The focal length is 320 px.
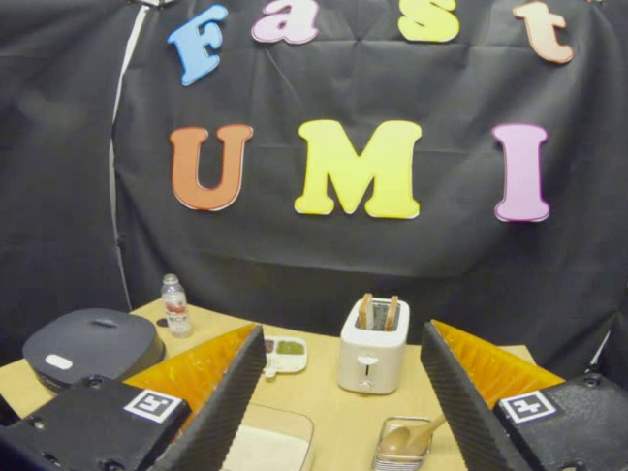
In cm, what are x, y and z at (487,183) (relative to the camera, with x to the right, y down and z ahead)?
(46.9, -15.1, 73.6)

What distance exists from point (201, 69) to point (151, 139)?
32.0 cm

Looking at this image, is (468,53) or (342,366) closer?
(342,366)

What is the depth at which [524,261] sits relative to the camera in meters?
0.725

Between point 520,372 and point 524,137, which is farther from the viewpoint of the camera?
point 524,137

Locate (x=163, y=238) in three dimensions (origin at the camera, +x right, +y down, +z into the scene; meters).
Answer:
(-0.513, 0.023, 0.971)

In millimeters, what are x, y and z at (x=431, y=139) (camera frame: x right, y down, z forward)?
(323, -298, 774)

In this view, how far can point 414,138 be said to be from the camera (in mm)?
788

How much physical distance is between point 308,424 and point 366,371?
0.162 m

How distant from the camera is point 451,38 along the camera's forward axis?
70.3cm

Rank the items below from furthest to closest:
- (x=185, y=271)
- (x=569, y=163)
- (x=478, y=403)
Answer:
(x=185, y=271) > (x=569, y=163) > (x=478, y=403)

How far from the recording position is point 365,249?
2.830 ft

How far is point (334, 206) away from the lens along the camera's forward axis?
34.55 inches

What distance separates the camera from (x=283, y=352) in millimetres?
705

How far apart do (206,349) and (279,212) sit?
31.81 inches

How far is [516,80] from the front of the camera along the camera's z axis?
0.662 metres

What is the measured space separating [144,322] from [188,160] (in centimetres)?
63.5

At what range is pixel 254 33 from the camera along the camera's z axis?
847 mm

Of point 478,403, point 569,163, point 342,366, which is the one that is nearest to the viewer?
point 478,403

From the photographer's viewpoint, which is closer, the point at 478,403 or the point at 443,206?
the point at 478,403

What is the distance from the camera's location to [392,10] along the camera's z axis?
2.401 feet

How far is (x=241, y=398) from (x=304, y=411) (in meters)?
0.505

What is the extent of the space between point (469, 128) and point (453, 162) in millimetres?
125
